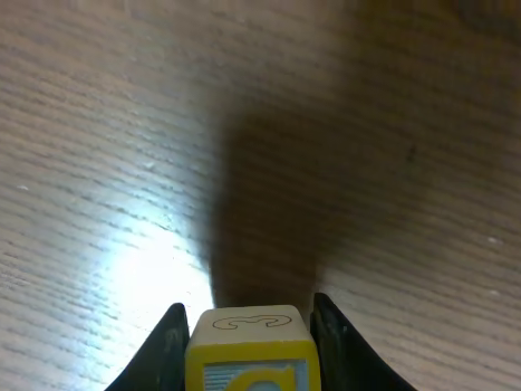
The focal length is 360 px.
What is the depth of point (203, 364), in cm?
7.6
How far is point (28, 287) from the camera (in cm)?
11.9
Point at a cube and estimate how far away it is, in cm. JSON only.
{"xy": [250, 355], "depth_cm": 7.6}
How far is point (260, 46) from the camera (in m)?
0.100
